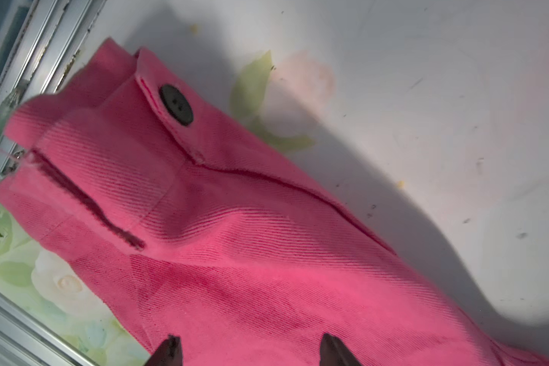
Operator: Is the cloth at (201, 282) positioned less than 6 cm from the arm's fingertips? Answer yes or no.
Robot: no
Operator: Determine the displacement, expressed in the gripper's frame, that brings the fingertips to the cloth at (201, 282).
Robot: left by 3.4 cm, down by 4.1 cm, forward by 6.9 cm
